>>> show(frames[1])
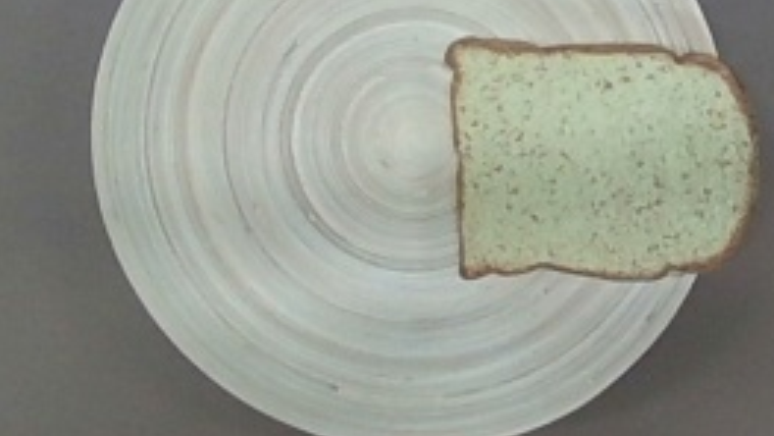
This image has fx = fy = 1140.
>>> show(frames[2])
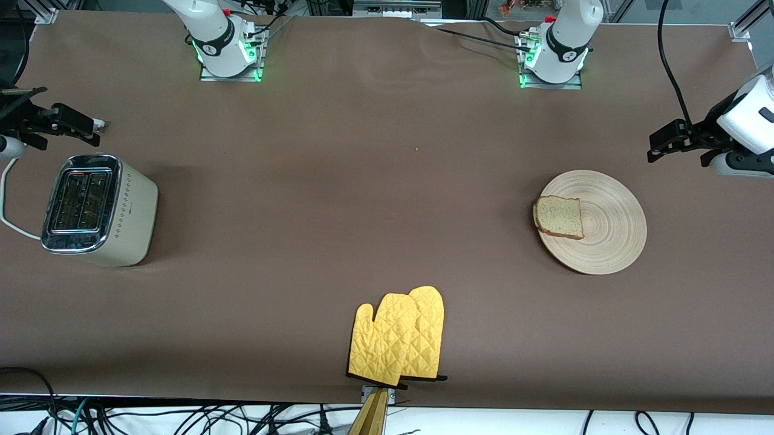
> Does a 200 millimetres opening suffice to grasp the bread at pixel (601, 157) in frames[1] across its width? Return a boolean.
true
